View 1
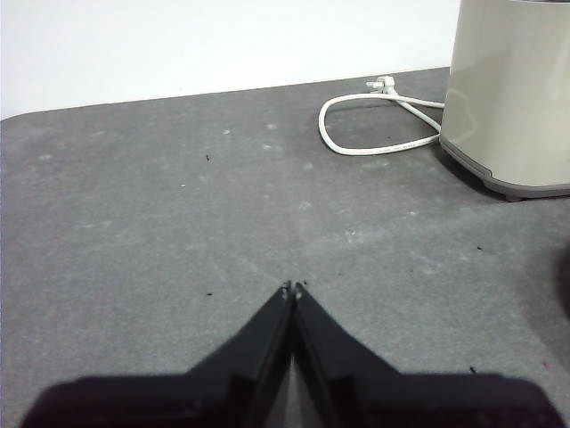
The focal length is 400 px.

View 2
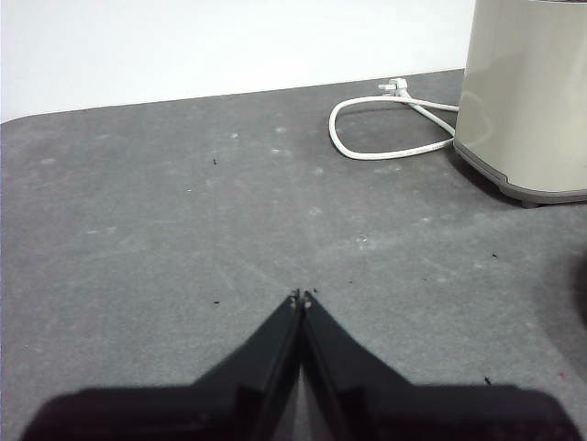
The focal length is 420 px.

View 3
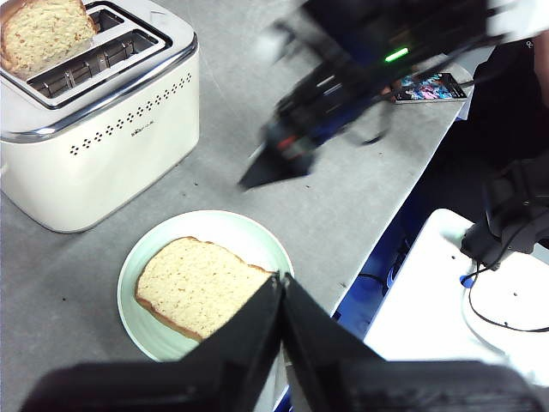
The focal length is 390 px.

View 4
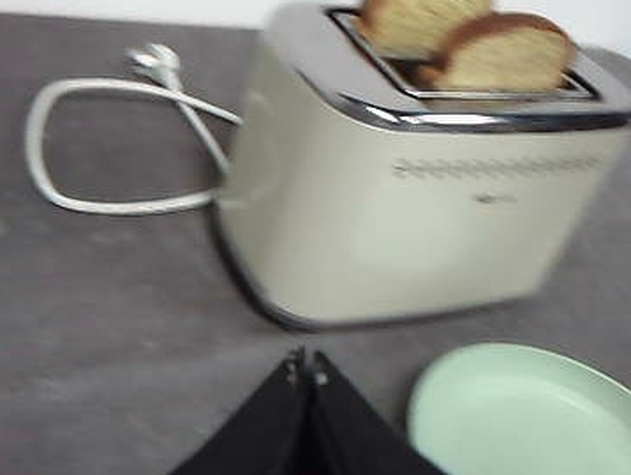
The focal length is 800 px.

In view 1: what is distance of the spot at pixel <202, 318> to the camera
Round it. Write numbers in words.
Twenty-eight centimetres.
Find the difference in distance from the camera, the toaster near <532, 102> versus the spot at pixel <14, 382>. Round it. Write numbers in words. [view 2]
Eight centimetres.
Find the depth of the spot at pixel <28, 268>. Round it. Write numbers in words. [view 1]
Thirty-four centimetres.
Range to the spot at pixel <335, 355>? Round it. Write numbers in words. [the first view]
Nine centimetres.
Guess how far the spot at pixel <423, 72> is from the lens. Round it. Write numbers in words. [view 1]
Seventy-eight centimetres.
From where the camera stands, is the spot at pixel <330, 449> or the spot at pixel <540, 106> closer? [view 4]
The spot at pixel <330, 449>.
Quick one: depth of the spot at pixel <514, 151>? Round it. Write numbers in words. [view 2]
Thirty-six centimetres.
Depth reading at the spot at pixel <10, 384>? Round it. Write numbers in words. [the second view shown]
Twenty-six centimetres.
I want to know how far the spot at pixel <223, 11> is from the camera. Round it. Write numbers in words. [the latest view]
Ninety-one centimetres.
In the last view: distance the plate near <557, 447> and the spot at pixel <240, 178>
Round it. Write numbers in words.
Twenty-seven centimetres.
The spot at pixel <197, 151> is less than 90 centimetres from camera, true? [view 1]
Yes.
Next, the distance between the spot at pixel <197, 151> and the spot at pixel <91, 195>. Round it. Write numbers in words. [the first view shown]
Fourteen centimetres.
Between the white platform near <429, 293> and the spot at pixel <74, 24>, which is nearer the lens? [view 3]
The spot at pixel <74, 24>.
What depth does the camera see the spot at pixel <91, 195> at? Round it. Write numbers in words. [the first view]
Forty-four centimetres.
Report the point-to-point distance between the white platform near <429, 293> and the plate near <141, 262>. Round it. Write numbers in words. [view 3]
Thirty-seven centimetres.
